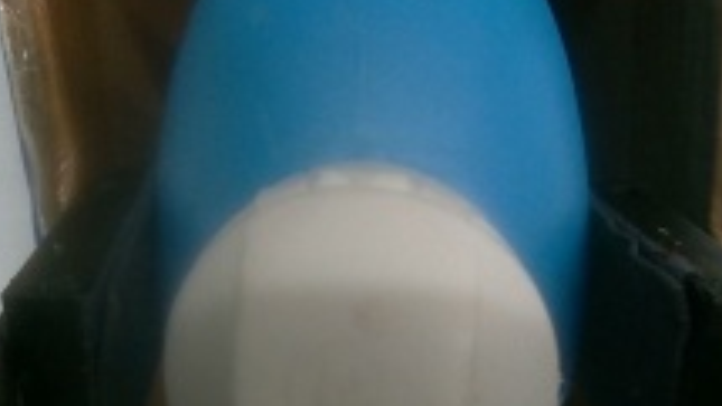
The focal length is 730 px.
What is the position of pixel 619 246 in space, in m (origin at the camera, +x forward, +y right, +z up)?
(0.087, 0.029, -0.005)

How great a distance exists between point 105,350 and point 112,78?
0.177ft

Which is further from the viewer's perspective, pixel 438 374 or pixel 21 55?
pixel 21 55

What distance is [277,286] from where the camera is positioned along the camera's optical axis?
6.4 cm

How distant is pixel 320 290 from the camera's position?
6.4 cm

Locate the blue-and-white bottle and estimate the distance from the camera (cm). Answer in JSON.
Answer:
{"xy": [374, 246], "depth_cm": 6.5}

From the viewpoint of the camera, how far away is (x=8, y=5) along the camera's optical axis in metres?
0.100

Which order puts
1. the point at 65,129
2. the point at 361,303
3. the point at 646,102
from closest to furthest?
the point at 361,303 → the point at 65,129 → the point at 646,102

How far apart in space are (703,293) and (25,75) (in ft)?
0.299

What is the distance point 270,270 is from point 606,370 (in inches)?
1.88

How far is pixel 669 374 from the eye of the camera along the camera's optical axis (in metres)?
0.078

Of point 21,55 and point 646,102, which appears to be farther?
point 646,102

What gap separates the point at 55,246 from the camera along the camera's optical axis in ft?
0.251

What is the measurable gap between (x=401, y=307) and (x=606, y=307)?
3.6 centimetres

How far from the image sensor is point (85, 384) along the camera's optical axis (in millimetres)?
70

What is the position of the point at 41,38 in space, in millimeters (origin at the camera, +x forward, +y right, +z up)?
(102, -47, 24)

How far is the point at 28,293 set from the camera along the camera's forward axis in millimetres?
68

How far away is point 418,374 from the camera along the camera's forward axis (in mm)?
65
